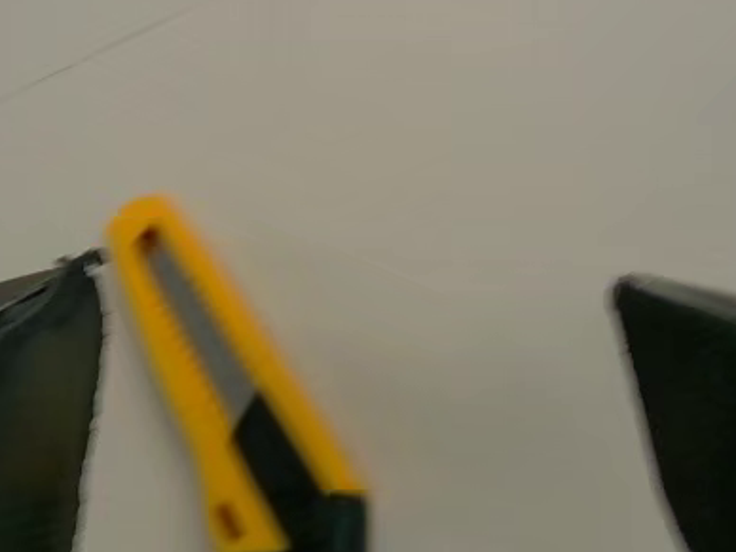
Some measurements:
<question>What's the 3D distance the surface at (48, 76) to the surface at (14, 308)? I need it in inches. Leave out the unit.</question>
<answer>11.2</answer>
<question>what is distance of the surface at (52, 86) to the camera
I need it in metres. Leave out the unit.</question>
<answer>0.314</answer>
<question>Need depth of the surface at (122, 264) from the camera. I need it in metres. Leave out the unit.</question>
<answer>0.218</answer>
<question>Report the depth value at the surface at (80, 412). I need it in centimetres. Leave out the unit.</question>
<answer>8.2</answer>
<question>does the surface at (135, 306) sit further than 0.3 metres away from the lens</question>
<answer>nope</answer>
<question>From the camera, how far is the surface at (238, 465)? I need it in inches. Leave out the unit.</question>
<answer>6.4</answer>
